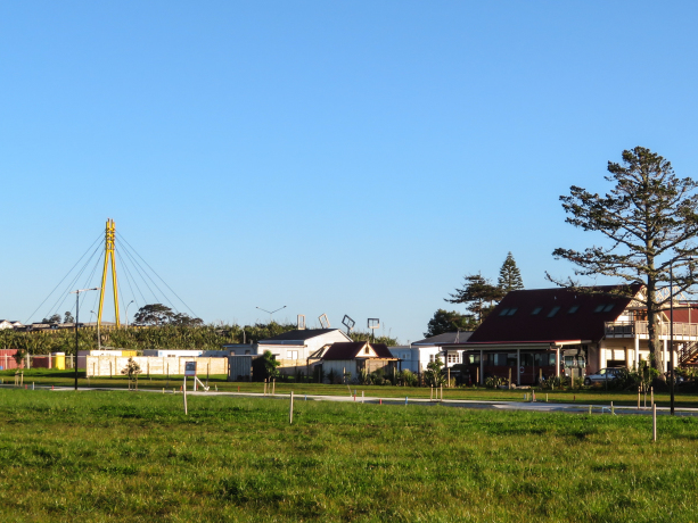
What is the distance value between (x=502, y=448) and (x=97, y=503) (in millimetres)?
9121

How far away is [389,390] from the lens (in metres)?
59.5

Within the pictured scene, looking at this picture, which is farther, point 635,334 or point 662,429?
point 635,334

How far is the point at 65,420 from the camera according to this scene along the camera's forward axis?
29454 millimetres

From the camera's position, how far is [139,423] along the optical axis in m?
28.8

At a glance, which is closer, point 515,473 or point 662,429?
point 515,473

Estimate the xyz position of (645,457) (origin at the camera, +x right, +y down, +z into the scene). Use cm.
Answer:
(567, 377, 1785)

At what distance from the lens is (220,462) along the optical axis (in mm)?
17628

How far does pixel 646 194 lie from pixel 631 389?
47.1 feet

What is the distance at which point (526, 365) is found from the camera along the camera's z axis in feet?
233

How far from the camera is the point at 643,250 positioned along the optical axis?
63.3 m

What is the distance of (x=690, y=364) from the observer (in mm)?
68842

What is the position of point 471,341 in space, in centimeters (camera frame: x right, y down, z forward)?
(975, 636, 7426)

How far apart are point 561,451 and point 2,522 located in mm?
11261

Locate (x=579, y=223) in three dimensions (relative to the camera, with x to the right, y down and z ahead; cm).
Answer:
(1615, -265, 6528)

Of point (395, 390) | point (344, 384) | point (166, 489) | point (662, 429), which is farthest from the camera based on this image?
point (344, 384)

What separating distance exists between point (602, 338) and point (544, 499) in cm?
5913

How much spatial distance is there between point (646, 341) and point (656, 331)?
7305mm

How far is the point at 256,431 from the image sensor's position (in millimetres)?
24601

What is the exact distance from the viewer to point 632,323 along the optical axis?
6852 cm

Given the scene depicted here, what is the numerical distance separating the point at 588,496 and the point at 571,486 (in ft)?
3.29

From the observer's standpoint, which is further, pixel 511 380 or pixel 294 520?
pixel 511 380

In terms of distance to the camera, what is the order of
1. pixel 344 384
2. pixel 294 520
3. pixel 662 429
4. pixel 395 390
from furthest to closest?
pixel 344 384 > pixel 395 390 > pixel 662 429 > pixel 294 520
